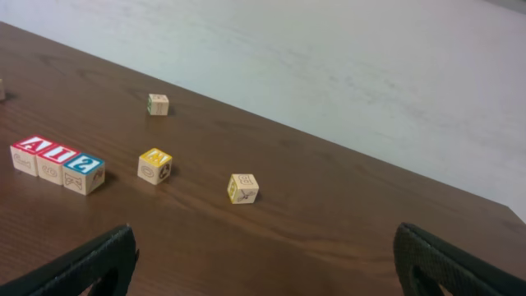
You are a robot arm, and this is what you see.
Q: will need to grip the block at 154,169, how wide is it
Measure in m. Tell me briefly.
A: The block at 154,169 is roughly 0.043 m across.
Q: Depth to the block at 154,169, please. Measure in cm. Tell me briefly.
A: The block at 154,169 is at a depth of 33.1 cm.
